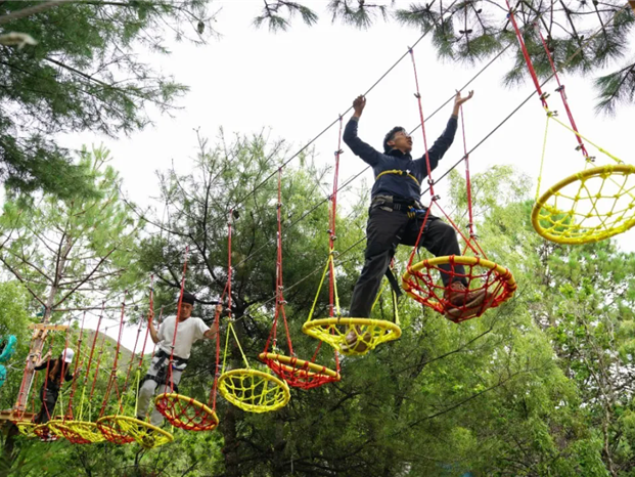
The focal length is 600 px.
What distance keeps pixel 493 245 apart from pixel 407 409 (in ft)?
16.1

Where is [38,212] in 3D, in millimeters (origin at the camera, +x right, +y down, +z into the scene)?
(-6380, -597, 13827)

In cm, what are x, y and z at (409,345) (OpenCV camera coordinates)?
(124, 144, 814)

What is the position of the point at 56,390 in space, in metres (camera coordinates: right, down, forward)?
(-3.27, 1.91, 7.59)

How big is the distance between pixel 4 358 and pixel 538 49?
7.08m

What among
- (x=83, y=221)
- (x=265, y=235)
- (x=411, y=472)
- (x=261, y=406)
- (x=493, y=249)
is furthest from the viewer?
(x=83, y=221)

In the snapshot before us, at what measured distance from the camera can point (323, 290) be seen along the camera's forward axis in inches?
344

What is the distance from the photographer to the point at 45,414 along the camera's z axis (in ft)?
24.0

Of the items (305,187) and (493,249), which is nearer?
(305,187)

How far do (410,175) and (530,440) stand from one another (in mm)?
6834

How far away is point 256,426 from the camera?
319 inches

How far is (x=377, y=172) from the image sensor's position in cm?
390

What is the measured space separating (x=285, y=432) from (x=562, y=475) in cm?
401

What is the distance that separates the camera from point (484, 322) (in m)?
8.99

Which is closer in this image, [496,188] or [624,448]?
[624,448]

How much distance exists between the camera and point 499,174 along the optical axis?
12907mm

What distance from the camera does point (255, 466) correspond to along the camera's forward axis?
830 centimetres

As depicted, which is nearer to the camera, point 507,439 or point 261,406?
point 261,406

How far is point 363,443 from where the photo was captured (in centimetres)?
759

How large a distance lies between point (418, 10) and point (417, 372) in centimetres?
492

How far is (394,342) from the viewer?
820 cm

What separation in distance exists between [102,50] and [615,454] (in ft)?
33.4

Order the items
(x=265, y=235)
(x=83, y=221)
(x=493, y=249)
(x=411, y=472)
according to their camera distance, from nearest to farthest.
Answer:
(x=411, y=472), (x=265, y=235), (x=493, y=249), (x=83, y=221)
